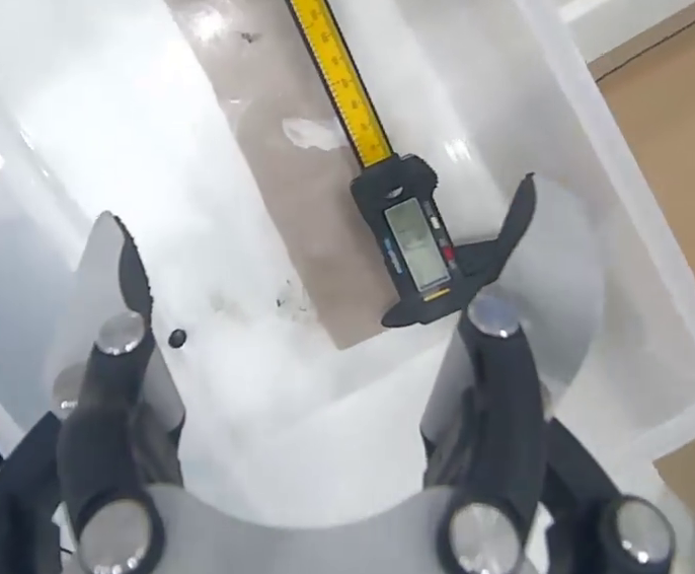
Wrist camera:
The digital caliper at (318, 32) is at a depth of 18.8 cm.
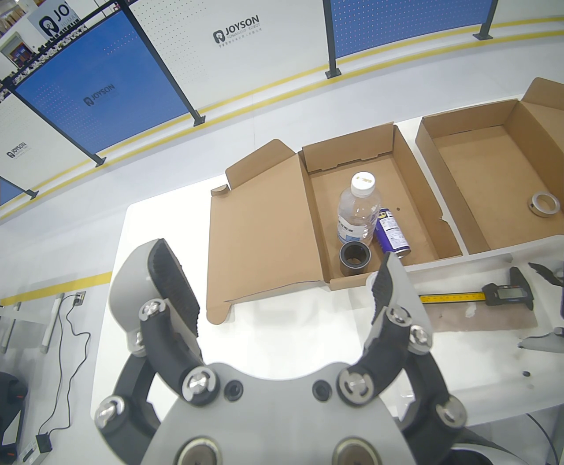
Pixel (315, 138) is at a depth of 172.3 cm.
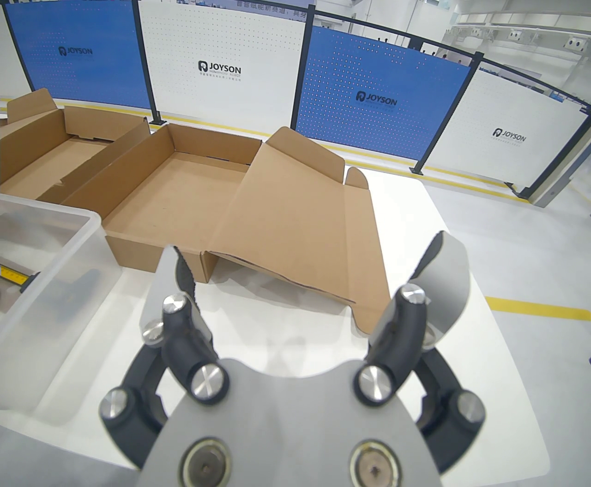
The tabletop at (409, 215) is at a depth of 48.6 cm.
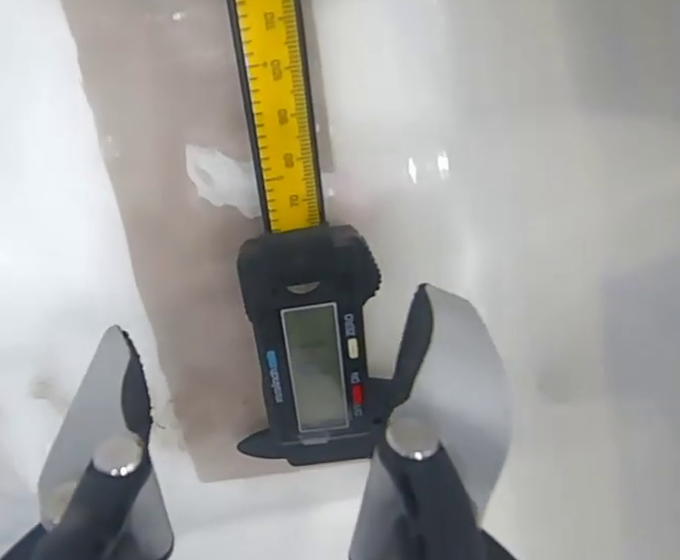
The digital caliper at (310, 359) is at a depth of 12.5 cm.
